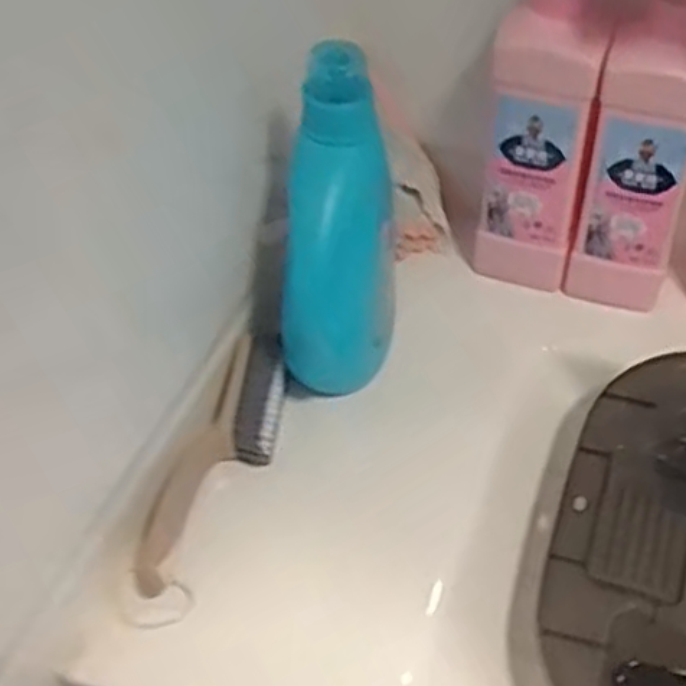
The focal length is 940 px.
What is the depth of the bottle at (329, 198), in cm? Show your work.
Opposite edges: (338, 40), (336, 398)
Real size ≈ 23.8 cm
Size in the image = sqrt((338 - 336)^2 + (398 - 40)^2) = 358 px
Distance = focal length * real size / size in the image = 940 * 23.8 / 358 = 62.5 cm
